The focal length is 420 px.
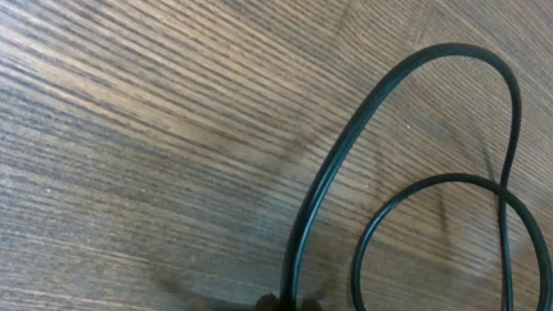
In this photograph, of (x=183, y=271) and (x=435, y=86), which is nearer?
(x=183, y=271)

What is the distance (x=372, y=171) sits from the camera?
0.564ft

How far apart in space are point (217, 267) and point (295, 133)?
5.5cm

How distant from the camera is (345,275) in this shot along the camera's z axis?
0.556 ft

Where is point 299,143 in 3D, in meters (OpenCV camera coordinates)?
(0.008, -0.004, 0.154)

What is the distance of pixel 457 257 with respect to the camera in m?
0.202

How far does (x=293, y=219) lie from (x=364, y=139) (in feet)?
0.145

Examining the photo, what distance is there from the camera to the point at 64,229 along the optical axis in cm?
12.0

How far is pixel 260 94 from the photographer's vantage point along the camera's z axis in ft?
0.477

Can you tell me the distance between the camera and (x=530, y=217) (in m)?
0.206

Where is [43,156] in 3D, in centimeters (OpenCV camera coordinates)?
(-6.4, 0.0, 11.7)

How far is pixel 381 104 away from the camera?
0.171 metres

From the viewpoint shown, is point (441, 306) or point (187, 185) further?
point (441, 306)

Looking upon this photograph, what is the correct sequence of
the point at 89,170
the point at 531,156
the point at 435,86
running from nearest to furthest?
the point at 89,170 < the point at 435,86 < the point at 531,156

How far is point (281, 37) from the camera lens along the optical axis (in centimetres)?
14.8

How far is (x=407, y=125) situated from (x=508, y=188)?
0.084m

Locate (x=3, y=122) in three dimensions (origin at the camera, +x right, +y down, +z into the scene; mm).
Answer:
(-71, -9, 112)

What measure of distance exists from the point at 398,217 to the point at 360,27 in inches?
3.22

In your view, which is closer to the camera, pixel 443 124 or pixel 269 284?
pixel 269 284

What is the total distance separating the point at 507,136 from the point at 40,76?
0.685 ft

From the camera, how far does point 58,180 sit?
0.119 metres

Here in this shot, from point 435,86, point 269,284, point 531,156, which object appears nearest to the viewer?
point 269,284
